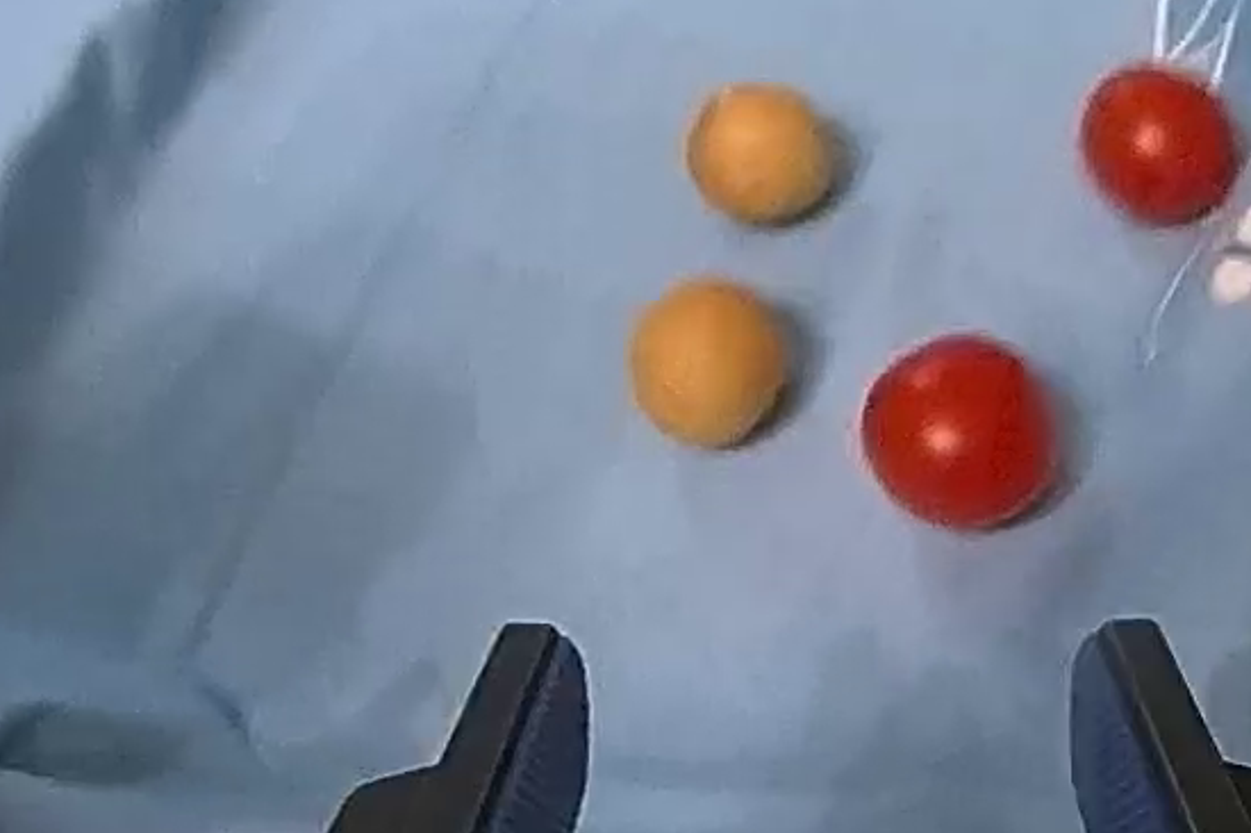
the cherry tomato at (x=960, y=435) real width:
2.7 cm.
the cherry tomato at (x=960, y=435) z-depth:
20.1 cm.
